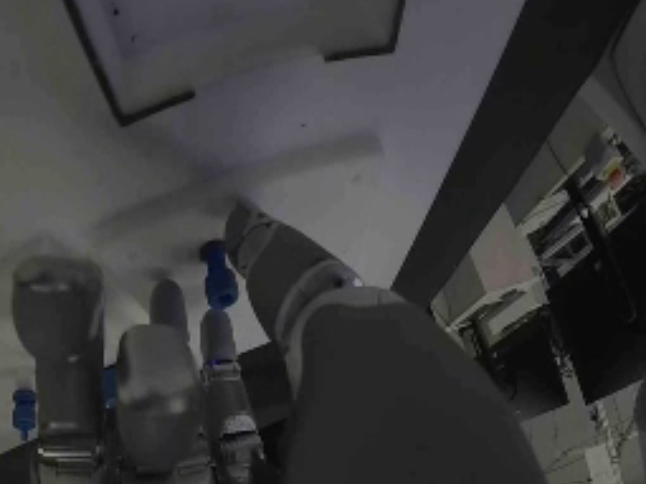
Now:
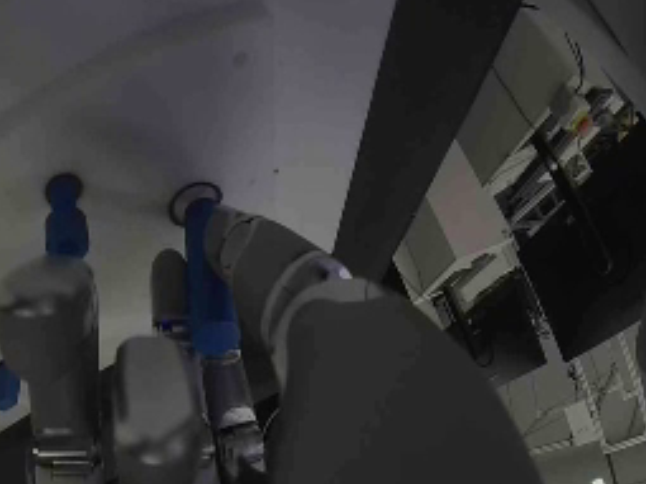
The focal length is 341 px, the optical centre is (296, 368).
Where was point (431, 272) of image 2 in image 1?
[461, 304]
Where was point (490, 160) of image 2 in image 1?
[525, 205]
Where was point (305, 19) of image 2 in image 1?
[402, 144]
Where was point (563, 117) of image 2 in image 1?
[596, 166]
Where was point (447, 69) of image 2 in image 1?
[496, 168]
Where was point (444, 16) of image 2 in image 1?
[499, 134]
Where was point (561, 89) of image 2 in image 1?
[595, 139]
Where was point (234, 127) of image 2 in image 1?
[339, 215]
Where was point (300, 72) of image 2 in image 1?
[390, 178]
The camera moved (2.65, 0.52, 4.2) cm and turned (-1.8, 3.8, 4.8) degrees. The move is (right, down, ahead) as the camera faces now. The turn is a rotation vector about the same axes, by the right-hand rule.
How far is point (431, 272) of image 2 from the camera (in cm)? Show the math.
In image 1: (461, 304)
Lens distortion: too large to triangulate
Depth ~ 143.0 cm
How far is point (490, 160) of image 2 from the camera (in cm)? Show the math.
In image 1: (525, 205)
Lens distortion: too large to triangulate
Depth ~ 83.7 cm
